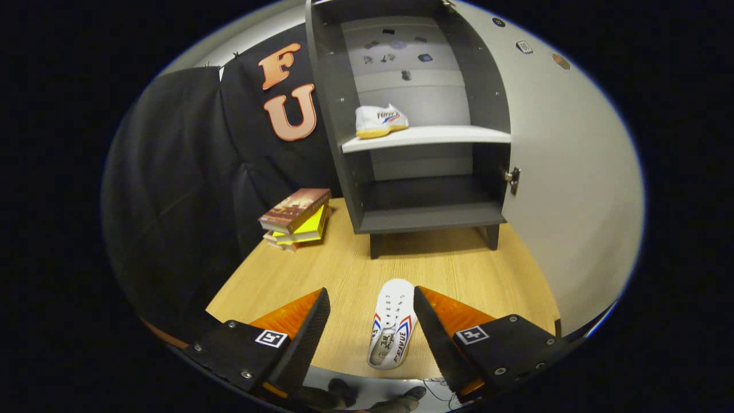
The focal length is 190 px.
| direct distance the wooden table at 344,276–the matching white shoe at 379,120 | 405 mm |
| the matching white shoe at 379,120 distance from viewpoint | 309 mm |
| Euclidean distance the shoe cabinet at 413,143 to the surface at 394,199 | 215 mm |
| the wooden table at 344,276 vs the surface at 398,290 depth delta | 107 mm |
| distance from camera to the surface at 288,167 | 828 mm |
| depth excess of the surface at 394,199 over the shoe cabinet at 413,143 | 192 mm |
